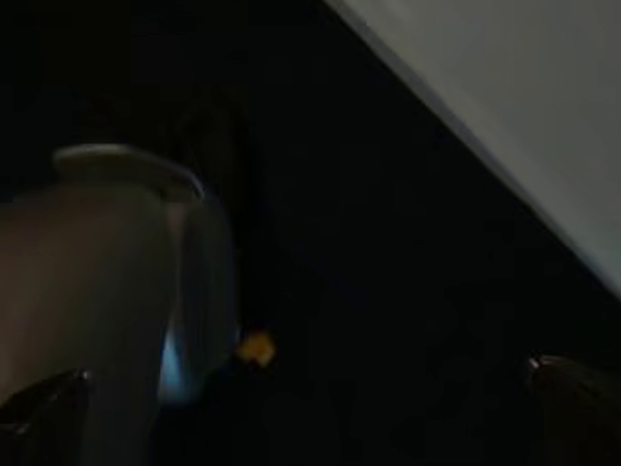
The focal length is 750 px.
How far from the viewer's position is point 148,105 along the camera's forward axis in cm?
58.4

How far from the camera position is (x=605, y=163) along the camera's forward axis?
61.6cm

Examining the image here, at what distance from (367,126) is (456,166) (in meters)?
0.08

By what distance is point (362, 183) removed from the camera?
0.60m

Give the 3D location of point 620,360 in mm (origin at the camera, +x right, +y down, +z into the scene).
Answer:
(245, 102, 617)

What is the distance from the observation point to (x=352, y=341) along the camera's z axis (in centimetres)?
60.0

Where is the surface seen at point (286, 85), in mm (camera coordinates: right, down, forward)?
(-20, -113, 592)

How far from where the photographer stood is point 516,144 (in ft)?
2.00

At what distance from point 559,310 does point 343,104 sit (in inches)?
9.35

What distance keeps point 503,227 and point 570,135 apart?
0.09 m

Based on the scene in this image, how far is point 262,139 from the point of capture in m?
0.59

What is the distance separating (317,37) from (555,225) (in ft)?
0.78

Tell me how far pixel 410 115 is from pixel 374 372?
0.671 feet

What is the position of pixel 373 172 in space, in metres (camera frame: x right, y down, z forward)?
(0.047, -0.047, 0.599)

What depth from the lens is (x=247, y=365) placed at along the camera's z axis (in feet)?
1.93

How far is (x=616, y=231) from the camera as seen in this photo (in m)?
0.62

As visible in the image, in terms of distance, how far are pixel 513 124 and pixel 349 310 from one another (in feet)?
0.63

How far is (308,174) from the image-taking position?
0.59 m
